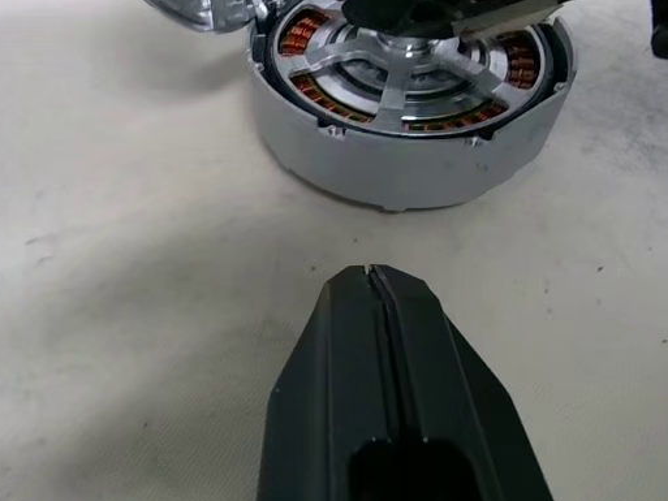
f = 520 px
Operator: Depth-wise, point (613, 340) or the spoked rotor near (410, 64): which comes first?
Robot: Point (613, 340).
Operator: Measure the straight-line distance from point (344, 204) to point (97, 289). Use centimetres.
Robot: 6.9 cm.
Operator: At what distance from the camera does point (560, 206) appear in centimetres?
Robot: 14.4 cm.
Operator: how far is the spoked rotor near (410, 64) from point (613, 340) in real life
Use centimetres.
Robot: 8.9 cm.
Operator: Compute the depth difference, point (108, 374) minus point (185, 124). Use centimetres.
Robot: -5.1 cm.
